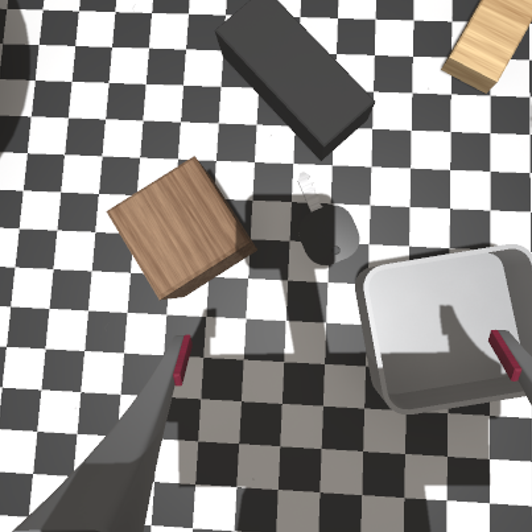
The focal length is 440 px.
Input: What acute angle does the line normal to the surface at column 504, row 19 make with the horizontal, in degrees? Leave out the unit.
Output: 90
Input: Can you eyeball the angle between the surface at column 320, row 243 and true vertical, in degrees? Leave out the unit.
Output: 90
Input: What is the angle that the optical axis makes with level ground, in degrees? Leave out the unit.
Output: 86
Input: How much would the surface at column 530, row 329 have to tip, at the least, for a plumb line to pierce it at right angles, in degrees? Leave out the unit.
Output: 90
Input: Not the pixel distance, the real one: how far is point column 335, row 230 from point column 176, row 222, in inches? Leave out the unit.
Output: 3
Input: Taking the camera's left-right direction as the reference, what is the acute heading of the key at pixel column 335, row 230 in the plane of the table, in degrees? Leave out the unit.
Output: 67
